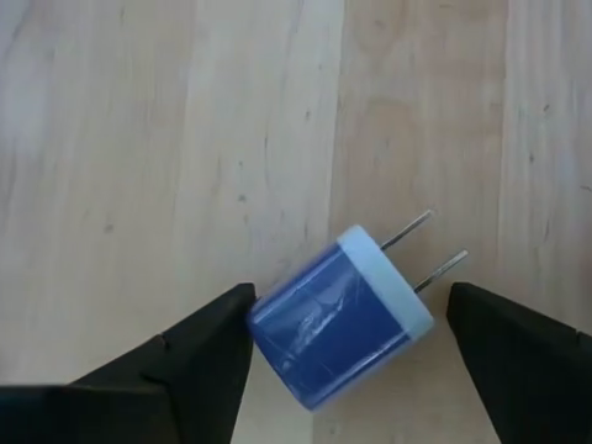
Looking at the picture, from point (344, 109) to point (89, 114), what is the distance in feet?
0.255

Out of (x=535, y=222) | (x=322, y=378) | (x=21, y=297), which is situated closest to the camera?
(x=322, y=378)

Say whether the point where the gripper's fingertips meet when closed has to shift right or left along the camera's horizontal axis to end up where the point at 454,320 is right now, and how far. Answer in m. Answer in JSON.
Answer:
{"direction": "right", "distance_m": 0.026}

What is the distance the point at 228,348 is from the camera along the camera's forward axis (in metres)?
0.082

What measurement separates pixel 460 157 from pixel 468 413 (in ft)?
0.223

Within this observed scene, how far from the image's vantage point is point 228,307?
3.49 inches

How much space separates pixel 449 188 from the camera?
107 millimetres

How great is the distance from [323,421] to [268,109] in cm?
8.8

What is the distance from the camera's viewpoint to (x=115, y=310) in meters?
0.118

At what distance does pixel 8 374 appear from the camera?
0.121 m

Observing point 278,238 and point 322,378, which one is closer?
point 322,378

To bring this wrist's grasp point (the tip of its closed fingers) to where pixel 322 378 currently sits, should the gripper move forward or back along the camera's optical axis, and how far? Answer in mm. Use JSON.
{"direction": "back", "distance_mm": 31}

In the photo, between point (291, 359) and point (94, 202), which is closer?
point (291, 359)

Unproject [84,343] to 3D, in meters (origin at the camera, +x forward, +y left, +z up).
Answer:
(0.118, 0.061, -0.035)

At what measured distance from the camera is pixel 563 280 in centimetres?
10.0

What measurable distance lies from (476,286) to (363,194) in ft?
0.125

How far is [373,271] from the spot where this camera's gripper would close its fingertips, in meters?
0.034

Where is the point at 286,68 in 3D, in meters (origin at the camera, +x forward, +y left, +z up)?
(0.117, 0.003, 0.045)

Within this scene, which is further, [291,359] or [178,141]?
[178,141]

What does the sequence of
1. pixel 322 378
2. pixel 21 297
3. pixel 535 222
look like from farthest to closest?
pixel 21 297, pixel 535 222, pixel 322 378

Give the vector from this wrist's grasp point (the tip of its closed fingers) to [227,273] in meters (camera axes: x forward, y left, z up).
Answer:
(0.005, 0.035, 0.006)

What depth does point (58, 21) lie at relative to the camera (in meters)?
0.130

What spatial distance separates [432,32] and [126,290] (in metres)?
0.115

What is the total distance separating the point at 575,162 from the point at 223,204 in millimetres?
97

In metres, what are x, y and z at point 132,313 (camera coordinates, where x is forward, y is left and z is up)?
(0.117, 0.047, -0.027)

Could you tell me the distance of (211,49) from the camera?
0.121m

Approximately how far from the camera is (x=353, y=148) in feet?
0.367
